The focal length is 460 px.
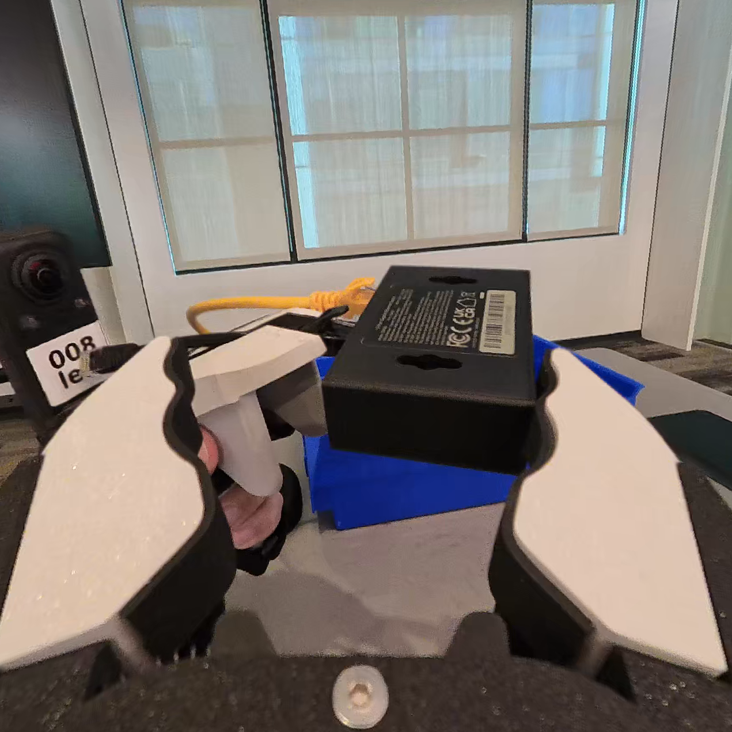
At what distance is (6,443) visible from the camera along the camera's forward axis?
2.39 meters

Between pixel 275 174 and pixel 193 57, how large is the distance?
0.70 m

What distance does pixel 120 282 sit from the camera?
257.9 cm

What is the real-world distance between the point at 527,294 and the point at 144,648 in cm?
13.6

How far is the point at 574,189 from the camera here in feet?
10.35

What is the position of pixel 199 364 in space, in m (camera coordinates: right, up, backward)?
(-0.058, 0.001, -0.161)

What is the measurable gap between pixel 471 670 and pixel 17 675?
0.05 metres

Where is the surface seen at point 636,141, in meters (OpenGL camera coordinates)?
(1.771, 1.475, -3.081)

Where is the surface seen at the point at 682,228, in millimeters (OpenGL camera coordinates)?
(2044, 893, -3023)

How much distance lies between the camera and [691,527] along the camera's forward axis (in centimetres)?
7.2

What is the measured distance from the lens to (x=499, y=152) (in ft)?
9.82

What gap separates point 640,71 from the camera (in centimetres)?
296.4

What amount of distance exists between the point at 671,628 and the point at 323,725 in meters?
0.04

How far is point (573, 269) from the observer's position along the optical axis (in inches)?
127.55

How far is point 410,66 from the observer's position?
275.4 cm

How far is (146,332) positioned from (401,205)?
1.74m

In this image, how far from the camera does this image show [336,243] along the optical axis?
293.9cm
